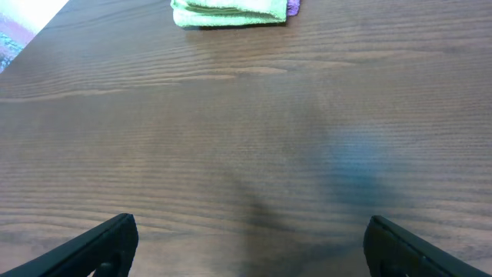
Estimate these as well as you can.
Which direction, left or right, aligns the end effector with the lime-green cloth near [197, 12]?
Left.
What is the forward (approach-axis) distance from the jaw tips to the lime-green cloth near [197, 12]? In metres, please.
0.314 metres.
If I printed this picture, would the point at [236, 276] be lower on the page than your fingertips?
Yes.
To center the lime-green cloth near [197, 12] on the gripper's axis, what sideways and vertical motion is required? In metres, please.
0.070 metres left and 0.078 metres up.
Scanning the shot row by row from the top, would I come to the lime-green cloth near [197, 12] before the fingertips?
Yes.
